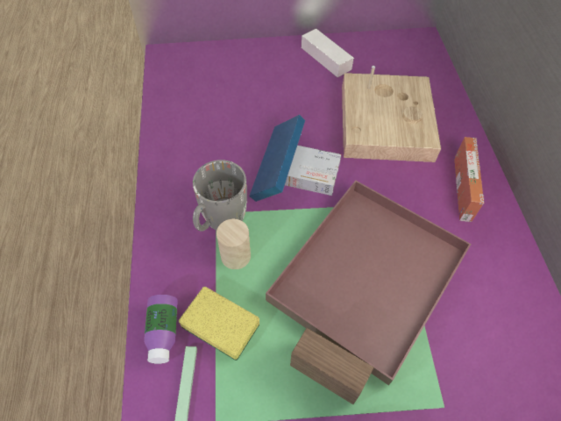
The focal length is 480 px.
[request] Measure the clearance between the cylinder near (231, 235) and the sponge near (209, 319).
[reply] Roughly 5.6 centimeters
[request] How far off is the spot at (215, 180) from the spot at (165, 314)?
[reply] Roughly 24.9 centimeters
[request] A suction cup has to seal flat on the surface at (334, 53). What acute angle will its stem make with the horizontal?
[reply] Roughly 89 deg
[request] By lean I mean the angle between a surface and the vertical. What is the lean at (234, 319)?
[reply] Roughly 90 deg
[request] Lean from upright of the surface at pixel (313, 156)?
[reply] Roughly 90 deg
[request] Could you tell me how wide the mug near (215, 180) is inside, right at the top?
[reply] Roughly 8.1 centimeters
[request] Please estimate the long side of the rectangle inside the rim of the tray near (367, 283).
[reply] Roughly 27.0 centimeters
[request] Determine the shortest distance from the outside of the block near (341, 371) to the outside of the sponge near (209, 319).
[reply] Roughly 7.3 centimeters
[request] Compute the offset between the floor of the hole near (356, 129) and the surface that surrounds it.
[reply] Roughly 0.4 centimeters
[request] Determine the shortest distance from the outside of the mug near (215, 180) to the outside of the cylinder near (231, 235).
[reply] Roughly 1.9 centimeters
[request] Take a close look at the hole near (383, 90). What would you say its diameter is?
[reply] Roughly 3.9 centimeters
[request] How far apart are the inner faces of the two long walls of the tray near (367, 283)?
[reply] Roughly 22.1 centimeters
